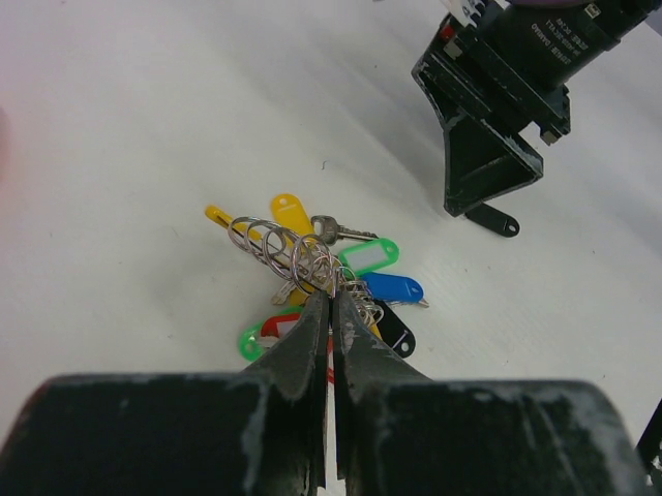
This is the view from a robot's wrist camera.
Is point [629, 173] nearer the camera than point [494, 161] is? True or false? False.
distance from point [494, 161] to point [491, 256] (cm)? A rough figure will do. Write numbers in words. Nine centimetres.
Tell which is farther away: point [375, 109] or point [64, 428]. Point [375, 109].
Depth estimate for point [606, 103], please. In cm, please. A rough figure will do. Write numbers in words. Forty-three centimetres.
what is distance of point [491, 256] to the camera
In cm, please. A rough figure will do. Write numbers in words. Thirty-two centimetres.
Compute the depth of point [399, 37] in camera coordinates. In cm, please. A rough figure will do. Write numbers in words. Forty centimetres.
